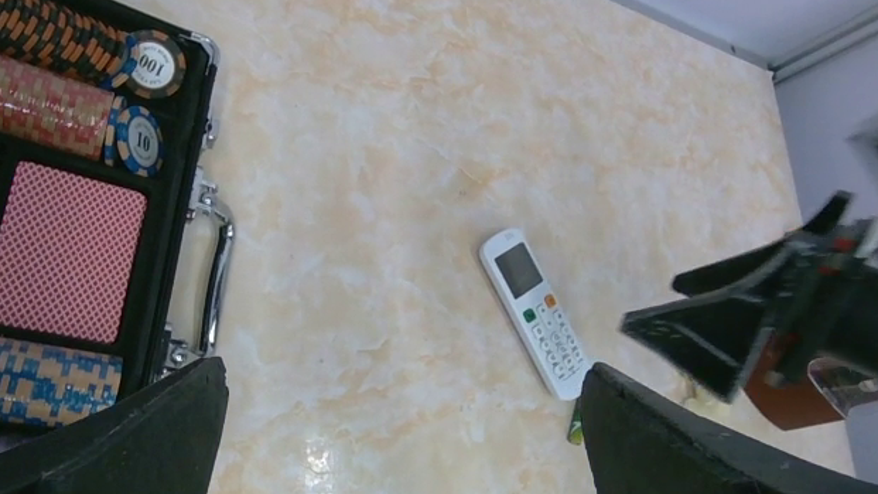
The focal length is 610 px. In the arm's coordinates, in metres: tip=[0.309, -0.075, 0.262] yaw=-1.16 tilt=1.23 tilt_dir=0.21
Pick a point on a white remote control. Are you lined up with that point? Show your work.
White remote control: at (522, 288)
Where the gripper would land if lowered straight down: (187, 442)
Gap right in the picture ~ 0.239 m
Gap up in the picture ~ 0.128 m
Picture right, in the arm's axes = (cos(yaw), sin(yaw)) = (cos(-1.16), sin(-1.16)) = (0.399, -0.917)
Picture up, in the arm's axes = (-sin(yaw), cos(yaw)) = (0.917, 0.399)
Move = gap right * picture right + gap up * picture up = 0.239 * (0.399, -0.917) + 0.128 * (0.917, 0.399) = (0.213, -0.168) m
Goal = tip + move = (0.309, -0.075) + (0.213, -0.168) = (0.522, -0.243) m
Length of the move = sqrt(0.213**2 + (-0.168)**2) = 0.271 m
Lined up (within 0.02 m)? 0.271 >= 0.02, so no
